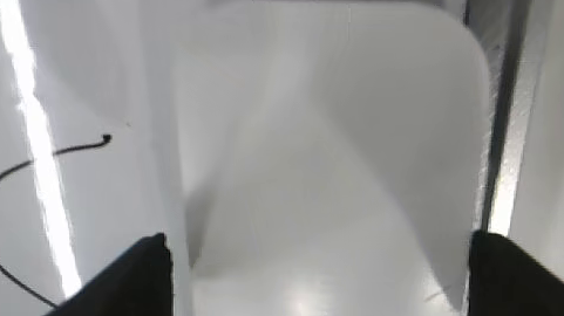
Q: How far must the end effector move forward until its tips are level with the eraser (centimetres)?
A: 0.9 centimeters
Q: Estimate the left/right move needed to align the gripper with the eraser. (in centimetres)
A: right: 0.3 centimeters
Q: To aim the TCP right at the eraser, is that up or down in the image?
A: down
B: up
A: B
